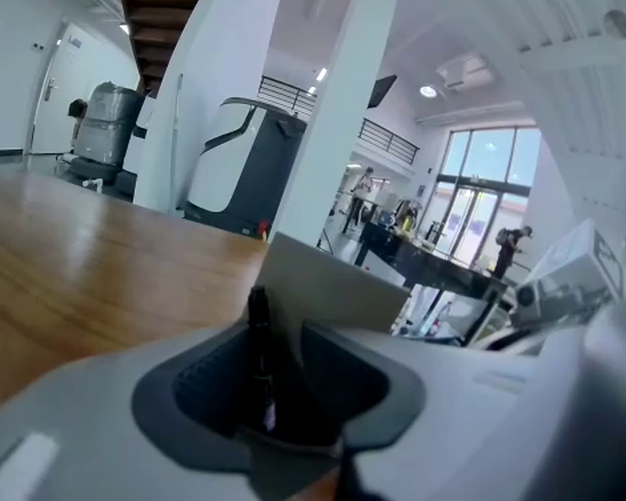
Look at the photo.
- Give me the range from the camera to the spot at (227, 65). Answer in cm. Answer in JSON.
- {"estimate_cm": 118.4}
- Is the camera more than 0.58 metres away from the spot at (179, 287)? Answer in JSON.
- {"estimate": false}
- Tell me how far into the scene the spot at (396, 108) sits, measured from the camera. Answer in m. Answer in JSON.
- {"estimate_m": 6.027}
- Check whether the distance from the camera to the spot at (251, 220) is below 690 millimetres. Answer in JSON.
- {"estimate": false}
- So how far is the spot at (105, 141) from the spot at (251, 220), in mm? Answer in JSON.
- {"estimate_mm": 1851}
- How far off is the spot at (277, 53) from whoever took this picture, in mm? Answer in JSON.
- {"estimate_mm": 4036}
